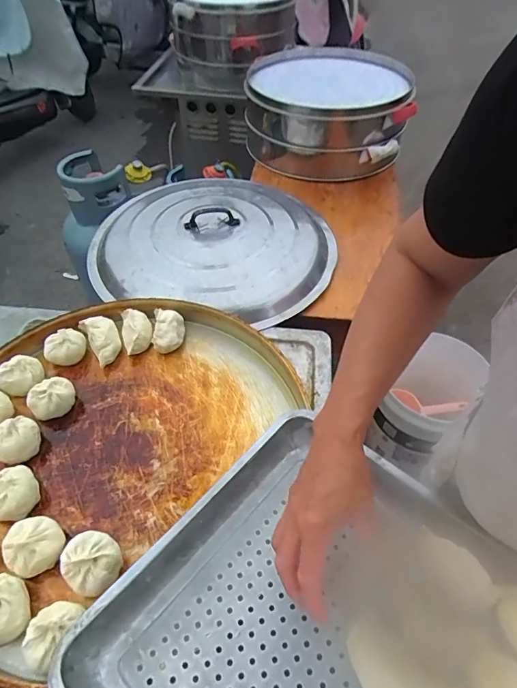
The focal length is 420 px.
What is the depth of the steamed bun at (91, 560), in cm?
51.3
